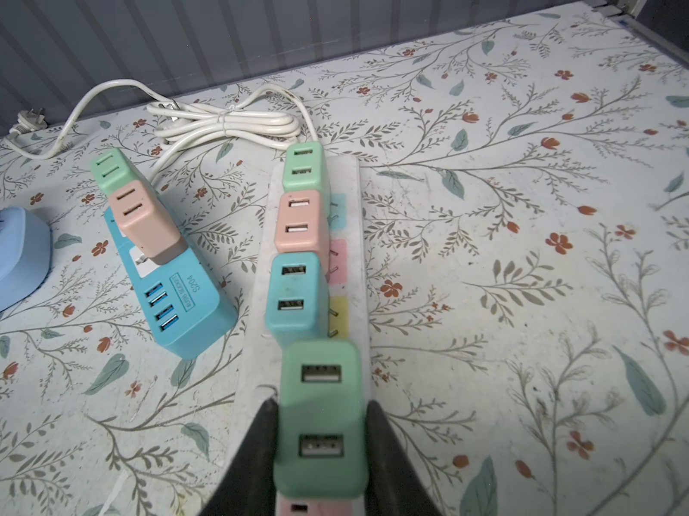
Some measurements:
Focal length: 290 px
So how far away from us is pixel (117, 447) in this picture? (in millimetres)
181 mm
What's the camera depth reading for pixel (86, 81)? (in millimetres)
394 mm
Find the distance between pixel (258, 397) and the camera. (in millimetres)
160 mm
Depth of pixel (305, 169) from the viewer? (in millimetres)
183 mm
